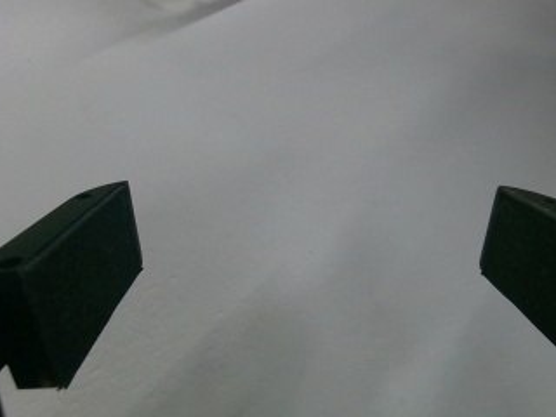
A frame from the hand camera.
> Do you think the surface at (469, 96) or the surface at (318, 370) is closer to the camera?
The surface at (318, 370).
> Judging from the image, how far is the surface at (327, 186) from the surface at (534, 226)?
10.6 centimetres.
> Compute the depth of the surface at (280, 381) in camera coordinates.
12.9 centimetres.
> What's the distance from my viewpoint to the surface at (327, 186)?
17.8 centimetres.
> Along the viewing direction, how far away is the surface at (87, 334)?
7.8 centimetres.
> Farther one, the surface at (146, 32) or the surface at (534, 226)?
The surface at (146, 32).
